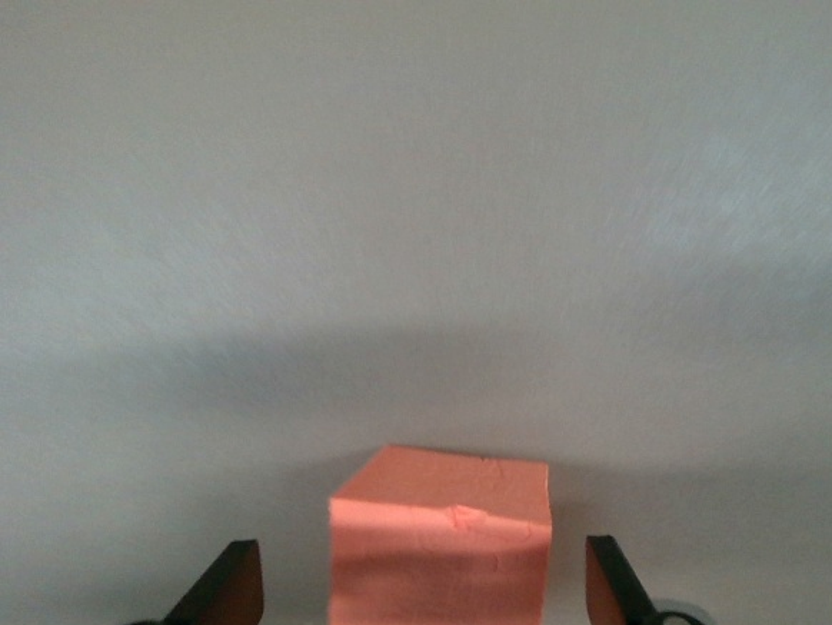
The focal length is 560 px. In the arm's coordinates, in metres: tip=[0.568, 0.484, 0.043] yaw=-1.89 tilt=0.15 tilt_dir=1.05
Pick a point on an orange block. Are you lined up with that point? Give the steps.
Orange block: pixel (441, 574)
Where the gripper would land: (424, 546)
Error right in the picture ≈ 0.007 m
Error up in the picture ≈ -0.002 m
Picture right, in the arm's axes = (cos(yaw), sin(yaw)) = (cos(-1.89), sin(-1.89)) = (-0.314, -0.949)
Picture up, in the arm's axes = (-sin(yaw), cos(yaw)) = (0.949, -0.314)
Move = error right * picture right + error up * picture up = 0.007 * (-0.314, -0.949) + (-0.002) * (0.949, -0.314) = (-0.004, -0.006) m
Target = tip + move = (0.568, 0.484) + (-0.004, -0.006) = (0.564, 0.478) m
Distance to move = sqrt((-0.004)^2 + (-0.006)^2) = 0.007 m
Lined up (within 0.02 m)? 0.007 < 0.02, so yes
